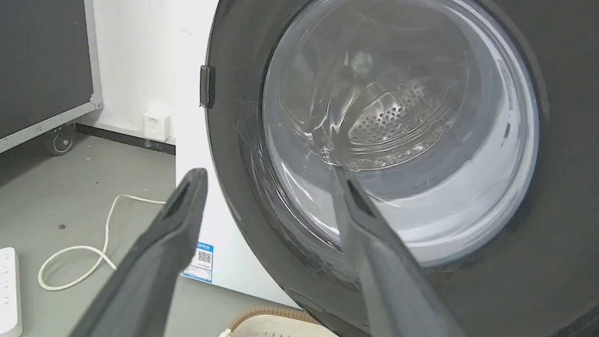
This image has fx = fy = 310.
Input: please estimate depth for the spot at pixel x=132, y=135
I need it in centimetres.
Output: approximately 117.0 cm
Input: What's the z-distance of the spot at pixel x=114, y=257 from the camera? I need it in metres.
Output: approximately 0.704 m
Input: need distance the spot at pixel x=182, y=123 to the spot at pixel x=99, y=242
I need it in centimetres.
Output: approximately 47.9 cm
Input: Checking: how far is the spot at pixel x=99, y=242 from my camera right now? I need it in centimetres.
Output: approximately 74.0 cm
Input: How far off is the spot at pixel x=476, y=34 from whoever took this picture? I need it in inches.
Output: approximately 15.3 in
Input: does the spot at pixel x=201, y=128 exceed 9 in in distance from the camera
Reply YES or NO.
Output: YES
